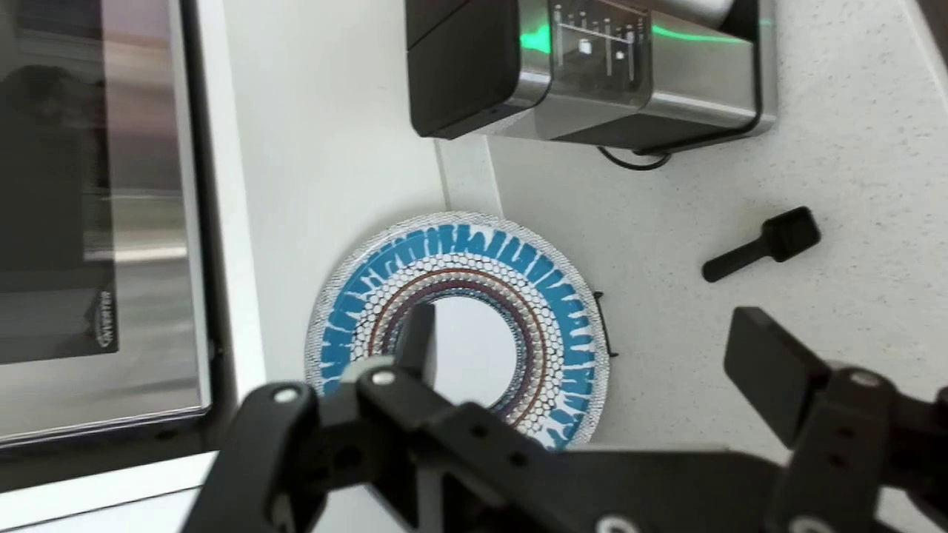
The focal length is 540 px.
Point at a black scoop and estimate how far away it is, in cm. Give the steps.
Pixel: (763, 243)
Endpoints: (703, 277), (814, 221)
Apparent size = sqrt((814 - 703)**2 + (277 - 221)**2) = 124 px
Physical size ~ 13.8 cm
Distance = focal length * physical size / apparent size = 540 * 13.8 / 124 = 60.1 cm
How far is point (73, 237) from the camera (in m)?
0.359
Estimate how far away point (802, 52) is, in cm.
54.6
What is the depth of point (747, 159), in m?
0.602
